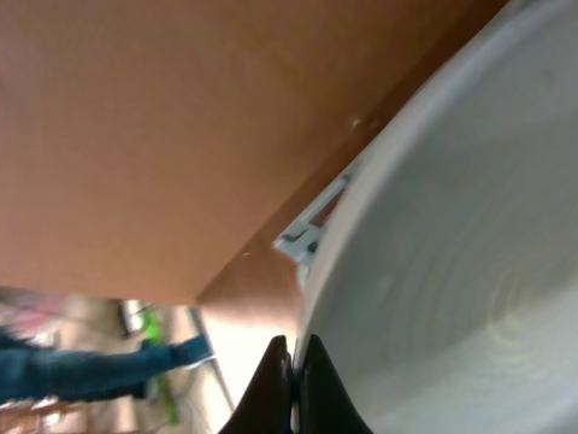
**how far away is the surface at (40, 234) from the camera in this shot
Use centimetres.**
44.4 cm.

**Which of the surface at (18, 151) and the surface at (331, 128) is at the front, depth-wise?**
The surface at (18, 151).

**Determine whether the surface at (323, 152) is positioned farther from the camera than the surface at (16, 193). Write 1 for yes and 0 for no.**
1

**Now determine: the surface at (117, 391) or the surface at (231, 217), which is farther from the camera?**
The surface at (117, 391).

